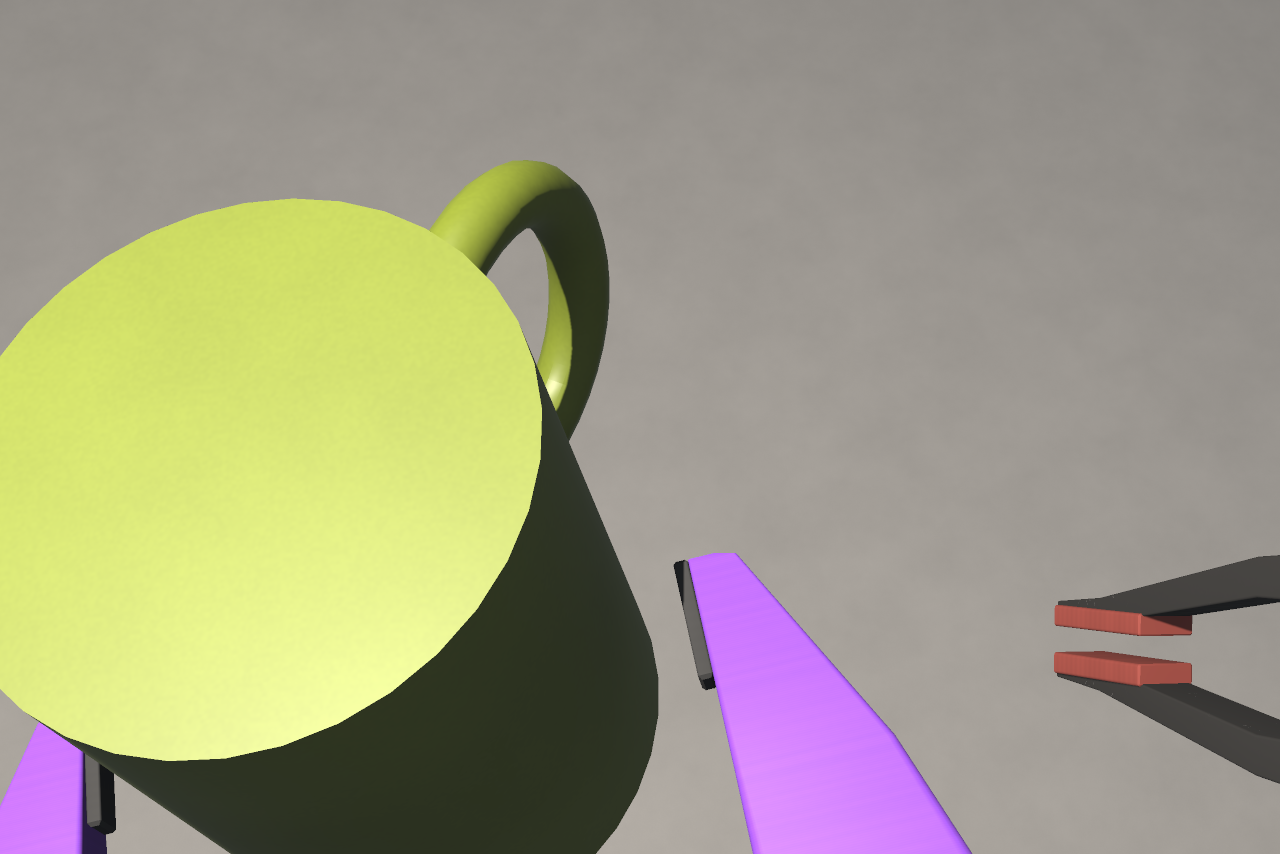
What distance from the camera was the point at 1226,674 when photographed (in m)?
1.383

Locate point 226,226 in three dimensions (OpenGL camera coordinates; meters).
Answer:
(-0.053, 0.026, -0.219)

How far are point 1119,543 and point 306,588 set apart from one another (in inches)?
51.96

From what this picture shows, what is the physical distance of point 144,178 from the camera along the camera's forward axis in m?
1.611

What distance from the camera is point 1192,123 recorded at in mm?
1633

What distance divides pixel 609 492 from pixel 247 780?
4.160 feet

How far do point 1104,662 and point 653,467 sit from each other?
99.7 centimetres

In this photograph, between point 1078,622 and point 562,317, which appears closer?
point 562,317

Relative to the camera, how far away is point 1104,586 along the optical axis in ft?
4.653

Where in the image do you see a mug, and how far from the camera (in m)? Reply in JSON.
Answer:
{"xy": [328, 530], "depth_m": 0.196}

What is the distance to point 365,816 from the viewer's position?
0.210 m

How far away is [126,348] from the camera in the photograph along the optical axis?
8.38 inches

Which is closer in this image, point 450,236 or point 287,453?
point 287,453

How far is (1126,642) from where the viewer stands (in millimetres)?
1396

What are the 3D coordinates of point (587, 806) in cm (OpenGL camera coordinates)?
(-0.8, -5.5, -25.2)

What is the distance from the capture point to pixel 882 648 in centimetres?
139.5

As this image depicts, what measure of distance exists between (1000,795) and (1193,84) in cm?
73.6

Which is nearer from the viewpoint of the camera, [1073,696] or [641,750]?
[641,750]
